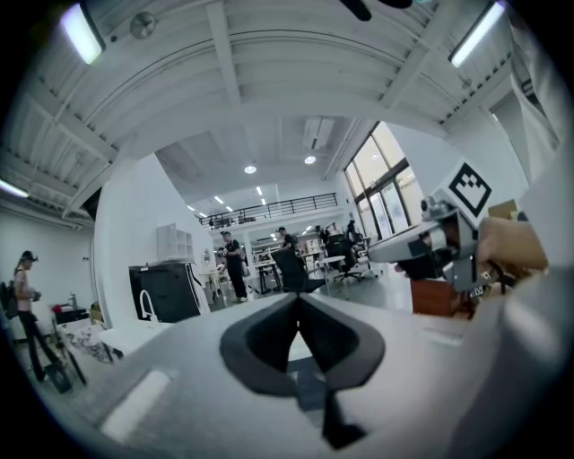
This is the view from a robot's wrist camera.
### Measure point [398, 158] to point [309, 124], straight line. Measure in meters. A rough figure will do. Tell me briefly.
3.3 m

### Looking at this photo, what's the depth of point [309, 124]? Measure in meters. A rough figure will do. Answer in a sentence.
It's roughly 4.3 m from the lens.

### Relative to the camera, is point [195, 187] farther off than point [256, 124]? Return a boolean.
True

